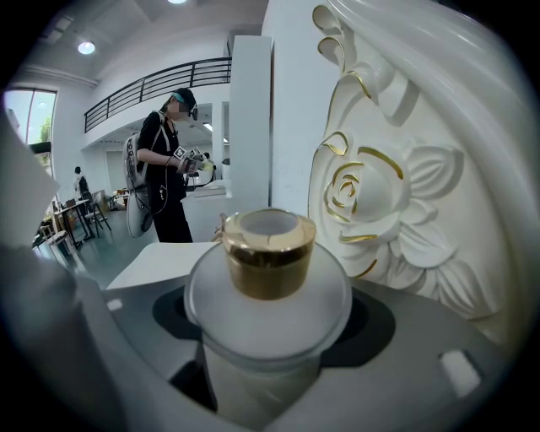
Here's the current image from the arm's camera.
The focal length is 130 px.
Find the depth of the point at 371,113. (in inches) Approximately 2.6 in
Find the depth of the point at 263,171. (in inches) Approximately 33.5 in
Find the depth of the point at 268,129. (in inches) Approximately 29.4 in
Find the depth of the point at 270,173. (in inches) Approximately 33.8 in
